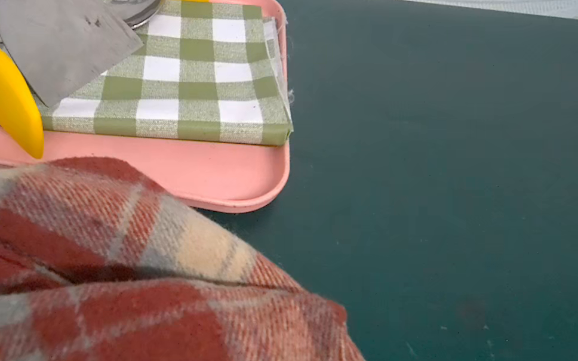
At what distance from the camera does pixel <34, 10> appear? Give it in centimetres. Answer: 24.2 cm
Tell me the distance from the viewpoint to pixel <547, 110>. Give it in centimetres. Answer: 36.3 cm
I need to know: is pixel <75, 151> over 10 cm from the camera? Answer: yes
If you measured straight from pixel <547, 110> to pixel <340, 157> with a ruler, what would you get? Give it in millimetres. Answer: 180 mm
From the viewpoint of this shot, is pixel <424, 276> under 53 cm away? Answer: yes
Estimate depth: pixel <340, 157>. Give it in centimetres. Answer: 26.7 cm
